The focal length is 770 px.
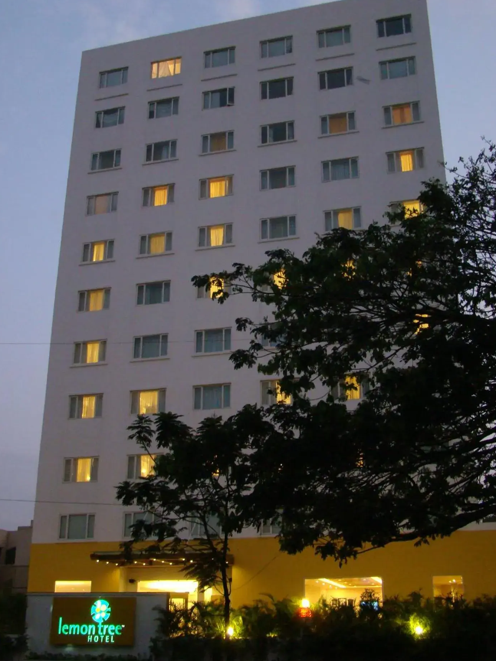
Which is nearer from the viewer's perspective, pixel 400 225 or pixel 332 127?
pixel 400 225

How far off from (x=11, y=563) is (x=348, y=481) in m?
51.1

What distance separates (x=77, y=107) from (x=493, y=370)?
31887mm

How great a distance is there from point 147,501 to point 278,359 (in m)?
4.04

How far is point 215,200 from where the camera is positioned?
114 ft

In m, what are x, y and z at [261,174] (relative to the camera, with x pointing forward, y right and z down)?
(34.63, 0.62, -7.04)

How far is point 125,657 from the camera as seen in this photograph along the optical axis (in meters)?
22.3

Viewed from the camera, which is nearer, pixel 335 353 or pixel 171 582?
pixel 335 353

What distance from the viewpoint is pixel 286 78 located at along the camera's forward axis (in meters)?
36.3

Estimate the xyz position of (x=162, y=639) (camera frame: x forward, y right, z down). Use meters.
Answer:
(22.17, -2.44, 8.88)

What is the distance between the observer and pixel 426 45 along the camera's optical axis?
34894mm

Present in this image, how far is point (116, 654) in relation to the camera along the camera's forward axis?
2250 centimetres

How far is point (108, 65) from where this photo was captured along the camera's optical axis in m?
39.3

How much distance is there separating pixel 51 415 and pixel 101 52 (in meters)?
19.3

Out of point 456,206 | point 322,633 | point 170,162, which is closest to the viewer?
point 456,206

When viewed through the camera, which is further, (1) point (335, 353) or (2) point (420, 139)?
(2) point (420, 139)

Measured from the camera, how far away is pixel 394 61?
35193 mm

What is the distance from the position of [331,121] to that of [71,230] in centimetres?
1309

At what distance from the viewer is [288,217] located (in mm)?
33419

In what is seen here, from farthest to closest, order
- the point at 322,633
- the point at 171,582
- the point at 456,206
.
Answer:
the point at 171,582 > the point at 322,633 > the point at 456,206

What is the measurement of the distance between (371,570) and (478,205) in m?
17.5

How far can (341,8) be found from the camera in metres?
36.8

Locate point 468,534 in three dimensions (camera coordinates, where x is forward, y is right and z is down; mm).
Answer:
(27294, 7836, 7241)
